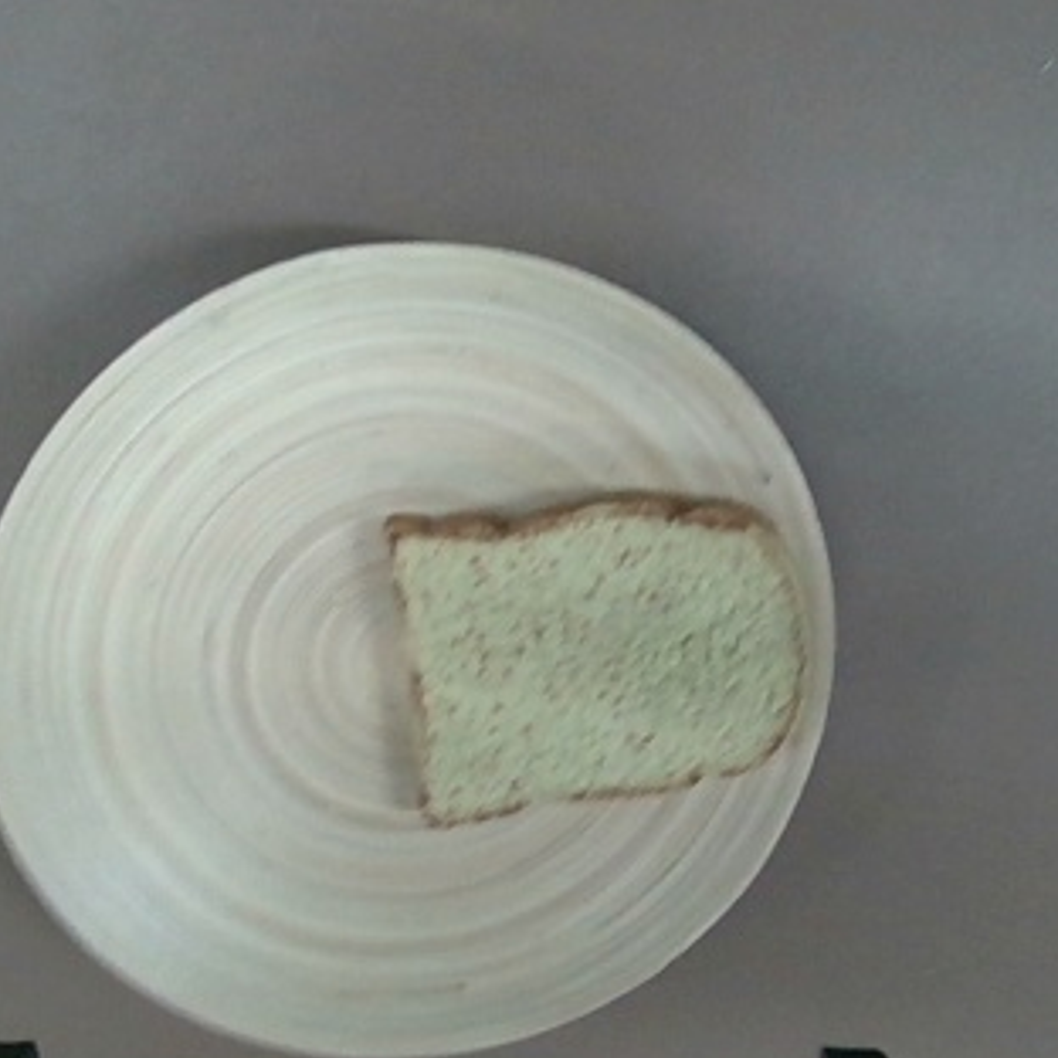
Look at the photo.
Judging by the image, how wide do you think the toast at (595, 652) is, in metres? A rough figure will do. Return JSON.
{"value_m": 0.15}

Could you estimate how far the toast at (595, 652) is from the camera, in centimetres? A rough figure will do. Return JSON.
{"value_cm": 48}

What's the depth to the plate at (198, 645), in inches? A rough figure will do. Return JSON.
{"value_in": 18}

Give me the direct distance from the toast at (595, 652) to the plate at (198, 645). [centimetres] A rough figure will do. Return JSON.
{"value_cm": 14}

